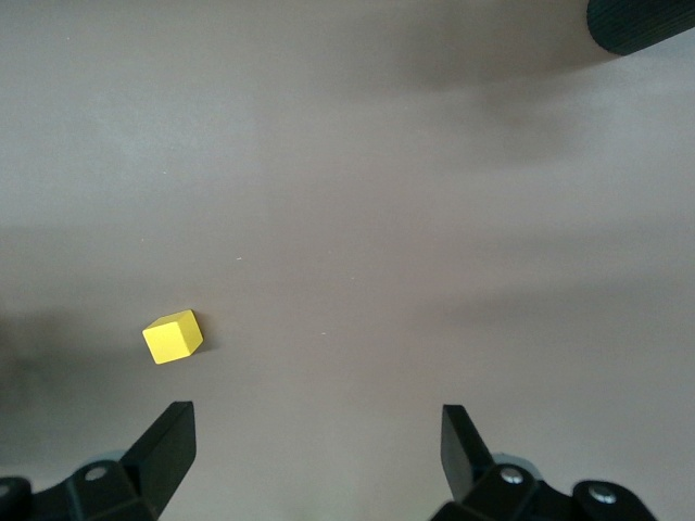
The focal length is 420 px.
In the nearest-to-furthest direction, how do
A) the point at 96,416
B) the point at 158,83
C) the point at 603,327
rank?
the point at 158,83, the point at 603,327, the point at 96,416

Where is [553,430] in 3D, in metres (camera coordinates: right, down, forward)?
(0.291, 0.241, 0.596)

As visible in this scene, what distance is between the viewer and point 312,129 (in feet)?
1.696

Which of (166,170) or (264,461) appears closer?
(166,170)

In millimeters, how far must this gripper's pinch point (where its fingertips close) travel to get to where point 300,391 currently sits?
454

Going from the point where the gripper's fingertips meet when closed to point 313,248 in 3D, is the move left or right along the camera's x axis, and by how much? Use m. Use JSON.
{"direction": "left", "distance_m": 0.037}

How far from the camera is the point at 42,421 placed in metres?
0.621

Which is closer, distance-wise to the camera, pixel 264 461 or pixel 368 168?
pixel 368 168

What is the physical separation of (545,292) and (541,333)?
58 millimetres

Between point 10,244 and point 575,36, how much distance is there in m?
0.763

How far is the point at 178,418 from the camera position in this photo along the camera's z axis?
13.7 cm

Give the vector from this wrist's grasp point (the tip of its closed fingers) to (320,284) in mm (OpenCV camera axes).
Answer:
(-28, -30, 397)

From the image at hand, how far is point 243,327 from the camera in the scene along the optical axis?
578 mm

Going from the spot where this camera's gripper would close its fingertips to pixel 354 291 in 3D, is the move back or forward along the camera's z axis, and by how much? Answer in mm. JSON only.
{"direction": "forward", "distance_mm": 397}

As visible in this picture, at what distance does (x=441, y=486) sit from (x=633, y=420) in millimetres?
289

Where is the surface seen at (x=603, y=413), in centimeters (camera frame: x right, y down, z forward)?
(35.7, 21.3, 58.8)

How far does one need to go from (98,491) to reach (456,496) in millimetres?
103

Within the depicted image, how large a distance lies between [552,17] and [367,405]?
1.778 ft

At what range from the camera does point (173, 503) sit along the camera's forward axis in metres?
0.647

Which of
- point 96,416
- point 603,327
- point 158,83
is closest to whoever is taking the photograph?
point 158,83

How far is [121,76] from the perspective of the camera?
1.675 ft

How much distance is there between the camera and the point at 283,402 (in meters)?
0.601

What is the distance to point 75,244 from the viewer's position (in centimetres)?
55.9

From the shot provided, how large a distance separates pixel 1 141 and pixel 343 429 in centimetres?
59.4

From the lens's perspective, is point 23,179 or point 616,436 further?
point 616,436

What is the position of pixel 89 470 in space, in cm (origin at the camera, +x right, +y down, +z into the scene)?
(-6.9, 5.5, 11.0)

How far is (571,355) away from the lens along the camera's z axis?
57.0cm
